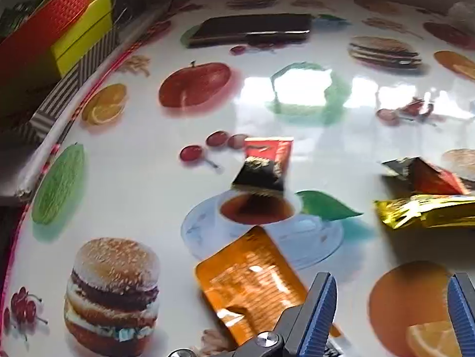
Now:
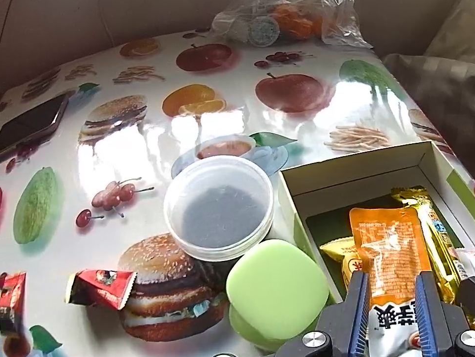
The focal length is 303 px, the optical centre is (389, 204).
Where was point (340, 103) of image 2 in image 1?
out of view
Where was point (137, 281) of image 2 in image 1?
[463, 177]
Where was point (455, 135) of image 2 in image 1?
out of view
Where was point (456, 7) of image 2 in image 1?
out of view
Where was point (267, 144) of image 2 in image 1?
out of view
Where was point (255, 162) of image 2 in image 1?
out of view
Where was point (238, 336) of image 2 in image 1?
out of view
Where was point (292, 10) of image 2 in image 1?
out of view
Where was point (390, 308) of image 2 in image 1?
out of view
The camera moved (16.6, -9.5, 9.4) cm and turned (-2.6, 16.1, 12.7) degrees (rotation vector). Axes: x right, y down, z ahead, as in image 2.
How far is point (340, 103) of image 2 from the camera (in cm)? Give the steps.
Same point in image 1: out of view, so can't triangulate
Depth by eye ≈ 33.6 cm
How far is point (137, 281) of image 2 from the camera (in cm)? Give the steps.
Same point in image 1: (463, 177)
Lens distortion: too large to triangulate
Depth by eye ≈ 15.7 cm
